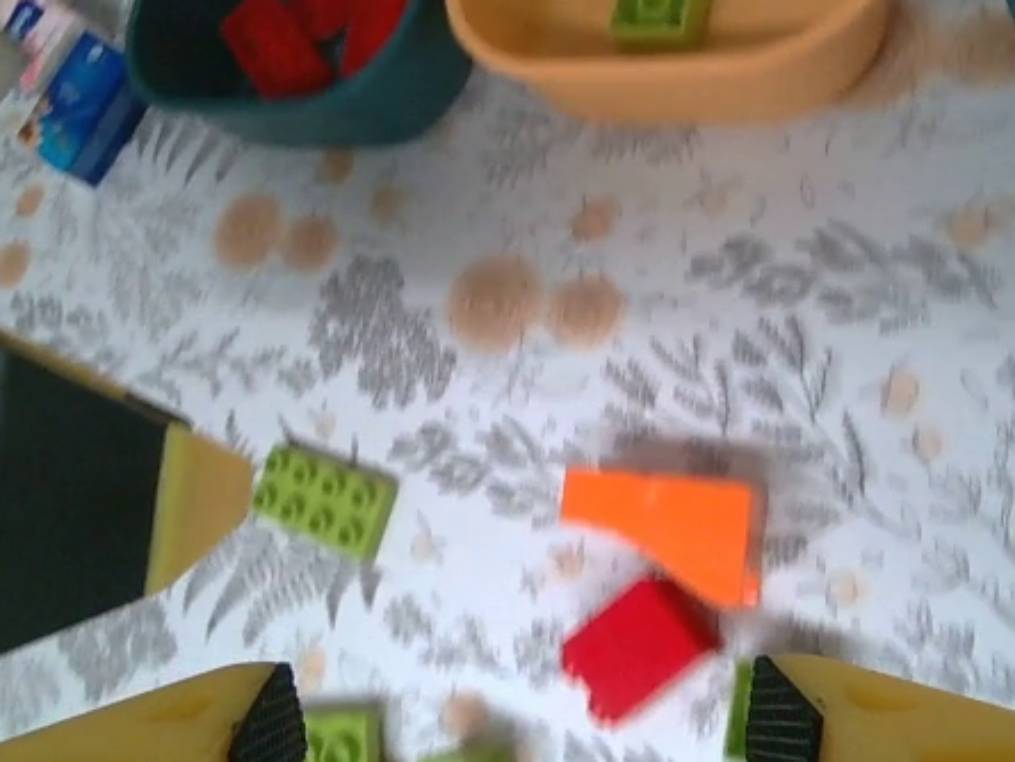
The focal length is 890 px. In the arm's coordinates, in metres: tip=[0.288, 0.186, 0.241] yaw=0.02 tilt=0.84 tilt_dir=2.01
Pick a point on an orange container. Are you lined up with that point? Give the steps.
Orange container: at (692, 78)
Going straight down, the gripper lands at: (808, 660)
Offset right in the image ≈ -0.008 m
Offset up in the image ≈ 0.182 m
Image right, in the arm's axes = (cos(yaw), sin(yaw)) = (cos(0.02), sin(0.02)) = (1.000, 0.020)
Image up, in the arm's axes = (-sin(yaw), cos(yaw)) = (-0.020, 1.000)
Move = offset right · image right + offset up · image up = -0.008 · (1.000, 0.020) + 0.182 · (-0.020, 1.000) = (-0.012, 0.182) m
Goal = tip + move = (0.288, 0.186) + (-0.012, 0.182) = (0.276, 0.368) m
Distance to move = √((-0.012)² + 0.182²) = 0.182 m
Lined up (within 0.02 m)? 0.182 ≥ 0.02, so no
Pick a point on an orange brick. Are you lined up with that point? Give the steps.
Orange brick: at (669, 523)
Going straight down, the gripper lands at: (808, 660)
Offset right in the image ≈ -0.035 m
Offset up in the image ≈ 0.043 m
Image right, in the arm's axes = (cos(yaw), sin(yaw)) = (cos(0.02), sin(0.02)) = (1.000, 0.020)
Image up, in the arm's axes = (-sin(yaw), cos(yaw)) = (-0.020, 1.000)
Move = offset right · image right + offset up · image up = -0.035 · (1.000, 0.020) + 0.043 · (-0.020, 1.000) = (-0.036, 0.042) m
Goal = tip + move = (0.288, 0.186) + (-0.036, 0.042) = (0.252, 0.228) m
Distance to move = √((-0.036)² + 0.042²) = 0.055 m
Lined up (within 0.02 m)? 0.055 ≥ 0.02, so no
